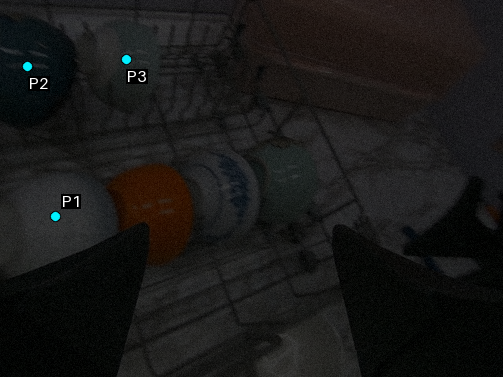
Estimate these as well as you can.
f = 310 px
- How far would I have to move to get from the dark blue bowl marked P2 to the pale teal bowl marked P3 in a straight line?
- 3.7 in
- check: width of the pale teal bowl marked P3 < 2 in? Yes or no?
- no
